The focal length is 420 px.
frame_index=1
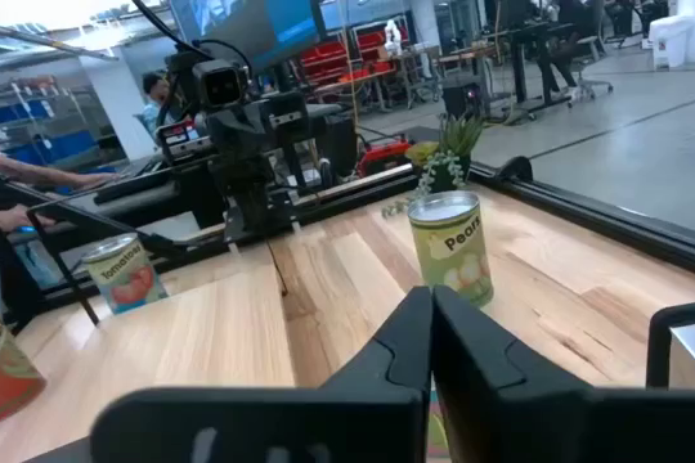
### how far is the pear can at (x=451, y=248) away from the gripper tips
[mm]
270

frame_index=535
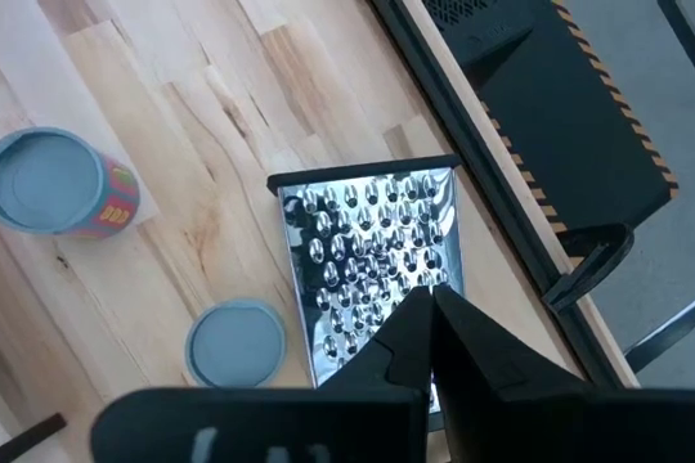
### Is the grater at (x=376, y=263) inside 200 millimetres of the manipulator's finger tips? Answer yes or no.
yes

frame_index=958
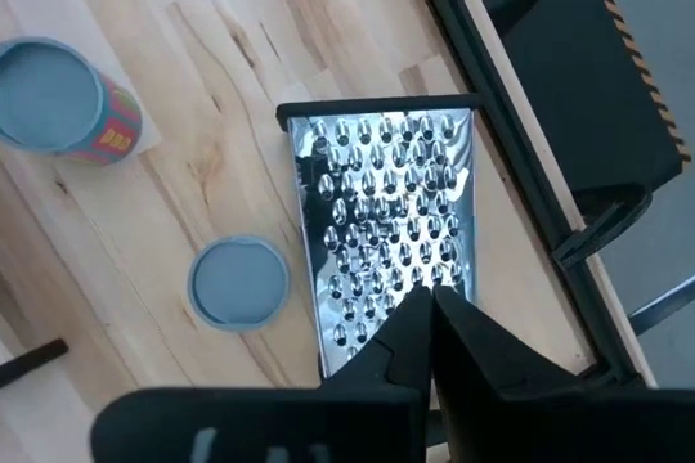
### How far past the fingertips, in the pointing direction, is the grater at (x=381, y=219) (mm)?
154

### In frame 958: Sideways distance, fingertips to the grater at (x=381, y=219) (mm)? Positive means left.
+18

